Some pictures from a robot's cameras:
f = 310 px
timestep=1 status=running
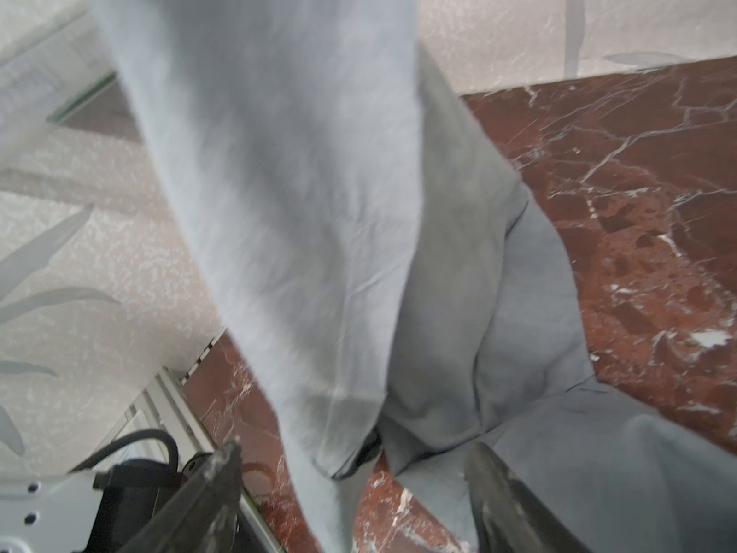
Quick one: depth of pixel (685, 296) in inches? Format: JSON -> {"estimate_in": 11.3}
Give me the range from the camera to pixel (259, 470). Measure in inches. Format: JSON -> {"estimate_in": 14.0}
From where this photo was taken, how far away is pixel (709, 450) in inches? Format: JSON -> {"estimate_in": 8.6}
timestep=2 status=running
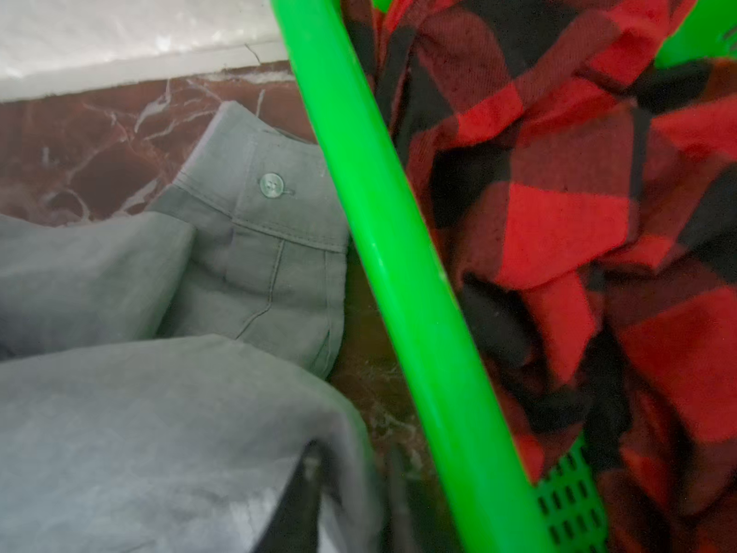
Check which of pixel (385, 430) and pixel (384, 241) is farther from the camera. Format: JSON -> {"estimate": "pixel (385, 430)"}
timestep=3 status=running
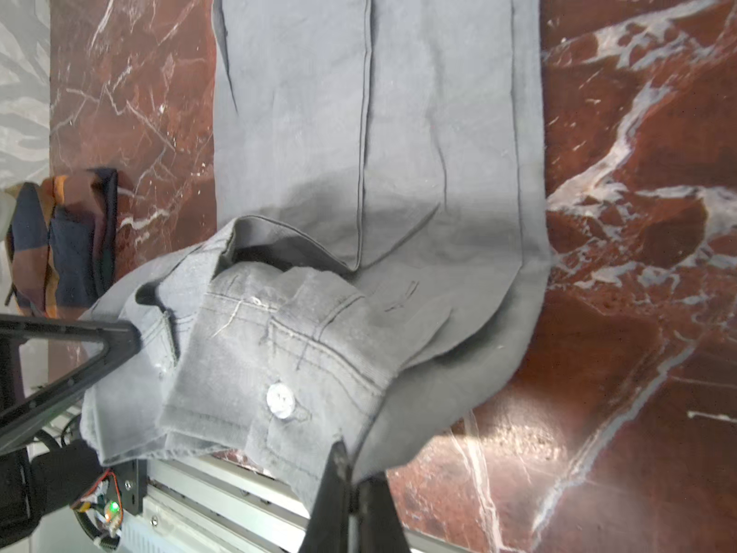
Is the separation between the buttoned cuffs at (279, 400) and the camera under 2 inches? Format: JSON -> {"estimate": false}
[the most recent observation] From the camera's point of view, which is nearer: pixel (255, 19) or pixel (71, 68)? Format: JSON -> {"estimate": "pixel (255, 19)"}
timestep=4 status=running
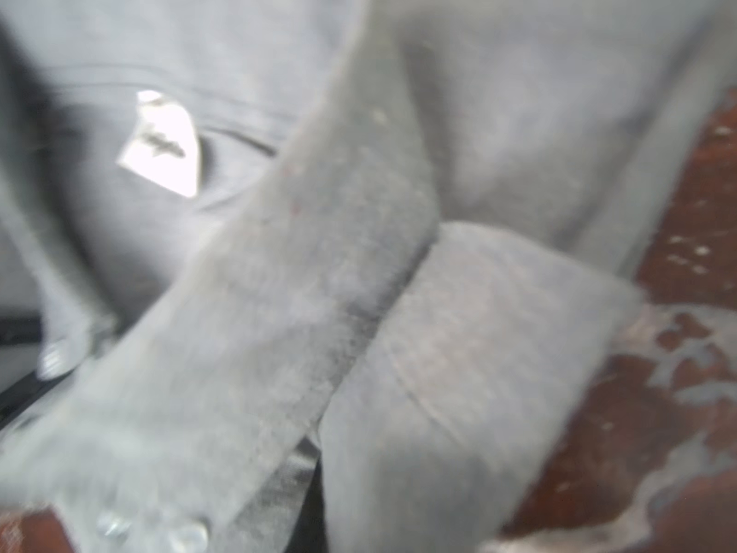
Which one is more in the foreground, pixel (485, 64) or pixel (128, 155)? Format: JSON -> {"estimate": "pixel (485, 64)"}
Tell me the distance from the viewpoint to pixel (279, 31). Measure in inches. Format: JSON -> {"estimate_in": 3.0}
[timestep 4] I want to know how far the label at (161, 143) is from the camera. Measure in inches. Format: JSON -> {"estimate_in": 3.5}
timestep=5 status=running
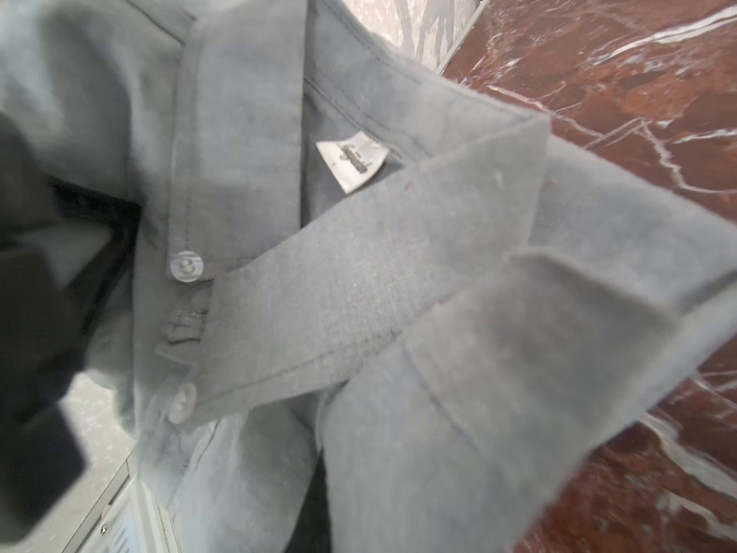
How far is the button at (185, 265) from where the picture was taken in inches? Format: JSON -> {"estimate_in": 4.5}
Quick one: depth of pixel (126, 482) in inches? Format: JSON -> {"estimate_in": 13.3}
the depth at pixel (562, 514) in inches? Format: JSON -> {"estimate_in": 6.5}
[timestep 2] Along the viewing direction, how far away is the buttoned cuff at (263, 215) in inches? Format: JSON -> {"estimate_in": 6.1}
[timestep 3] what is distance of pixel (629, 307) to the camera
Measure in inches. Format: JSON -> {"estimate_in": 5.9}
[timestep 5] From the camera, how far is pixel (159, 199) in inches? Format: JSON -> {"estimate_in": 4.5}
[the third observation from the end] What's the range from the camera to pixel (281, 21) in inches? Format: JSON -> {"estimate_in": 9.4}
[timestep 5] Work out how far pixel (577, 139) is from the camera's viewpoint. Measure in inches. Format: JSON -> {"estimate_in": 10.5}
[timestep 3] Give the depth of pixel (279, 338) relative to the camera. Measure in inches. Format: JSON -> {"estimate_in": 4.5}
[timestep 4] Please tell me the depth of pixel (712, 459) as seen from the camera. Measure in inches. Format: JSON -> {"estimate_in": 3.2}
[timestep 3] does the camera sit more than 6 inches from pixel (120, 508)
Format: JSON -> {"estimate": true}
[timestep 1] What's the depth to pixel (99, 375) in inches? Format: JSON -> {"estimate_in": 19.0}
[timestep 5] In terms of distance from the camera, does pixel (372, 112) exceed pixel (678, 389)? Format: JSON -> {"estimate": false}
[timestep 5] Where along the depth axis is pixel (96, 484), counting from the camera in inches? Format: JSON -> {"estimate_in": 13.7}
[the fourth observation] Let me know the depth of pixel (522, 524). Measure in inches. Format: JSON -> {"estimate_in": 3.8}
